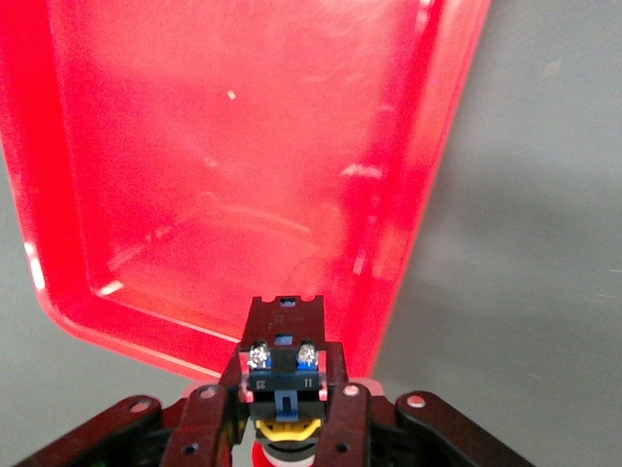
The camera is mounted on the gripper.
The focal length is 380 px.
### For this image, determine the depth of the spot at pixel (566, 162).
7.5 inches

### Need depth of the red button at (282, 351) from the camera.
4.8 inches

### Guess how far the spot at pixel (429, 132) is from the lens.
7.5 inches

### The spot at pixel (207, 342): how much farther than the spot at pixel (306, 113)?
3.3 inches

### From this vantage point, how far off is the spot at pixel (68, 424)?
17.0 inches

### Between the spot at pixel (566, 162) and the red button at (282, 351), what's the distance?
6.8 inches

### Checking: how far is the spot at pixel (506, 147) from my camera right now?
7.7 inches

